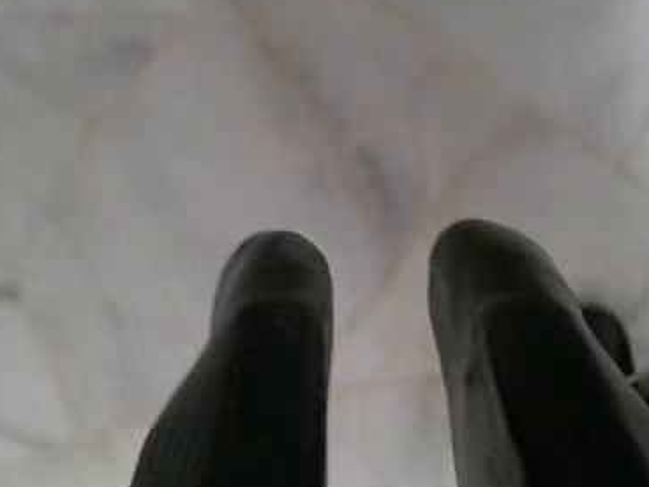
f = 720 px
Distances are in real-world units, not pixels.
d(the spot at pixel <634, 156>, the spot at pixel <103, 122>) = 47.9 cm
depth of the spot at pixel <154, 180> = 65.6 cm
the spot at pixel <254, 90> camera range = 65.1 cm
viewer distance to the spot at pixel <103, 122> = 66.1 cm
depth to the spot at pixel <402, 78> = 64.1 cm
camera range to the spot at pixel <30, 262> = 66.5 cm
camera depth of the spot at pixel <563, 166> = 63.0 cm
